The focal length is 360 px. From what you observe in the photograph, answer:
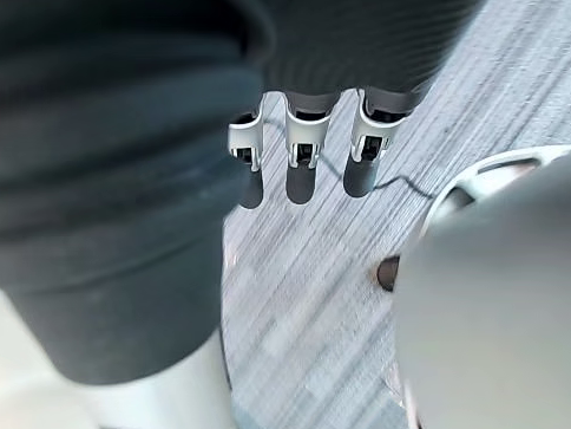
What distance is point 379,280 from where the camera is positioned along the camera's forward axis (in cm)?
57.1

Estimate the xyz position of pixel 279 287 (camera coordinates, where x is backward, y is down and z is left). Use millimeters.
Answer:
(-634, 133, 12)

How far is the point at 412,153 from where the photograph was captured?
57.7 cm

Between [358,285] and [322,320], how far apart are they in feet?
0.284

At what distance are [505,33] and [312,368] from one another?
0.601 m

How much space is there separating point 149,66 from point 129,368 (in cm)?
4.8

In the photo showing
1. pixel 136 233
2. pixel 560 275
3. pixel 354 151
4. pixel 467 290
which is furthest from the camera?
pixel 354 151

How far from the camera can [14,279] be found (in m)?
0.052

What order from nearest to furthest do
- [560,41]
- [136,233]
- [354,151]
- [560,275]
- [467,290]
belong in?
[136,233] < [560,275] < [467,290] < [354,151] < [560,41]

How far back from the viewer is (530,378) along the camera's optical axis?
0.107m

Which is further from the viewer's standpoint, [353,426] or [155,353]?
[353,426]

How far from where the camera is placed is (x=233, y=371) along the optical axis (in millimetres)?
649

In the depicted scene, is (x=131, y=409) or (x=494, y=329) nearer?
(x=131, y=409)

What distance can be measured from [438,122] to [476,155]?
0.076m

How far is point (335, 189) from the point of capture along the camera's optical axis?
618mm

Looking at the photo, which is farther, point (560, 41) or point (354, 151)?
point (560, 41)

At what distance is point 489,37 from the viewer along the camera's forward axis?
0.554 m

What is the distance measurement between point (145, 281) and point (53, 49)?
0.115 ft

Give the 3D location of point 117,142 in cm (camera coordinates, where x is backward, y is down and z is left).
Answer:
(-4.8, -1.0, 2.3)

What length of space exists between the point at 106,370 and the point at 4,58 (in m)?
0.048

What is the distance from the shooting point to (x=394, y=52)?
82 mm

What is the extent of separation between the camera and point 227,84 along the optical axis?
0.057 metres

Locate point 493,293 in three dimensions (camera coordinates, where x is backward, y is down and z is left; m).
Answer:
(-0.090, 0.020, -0.052)
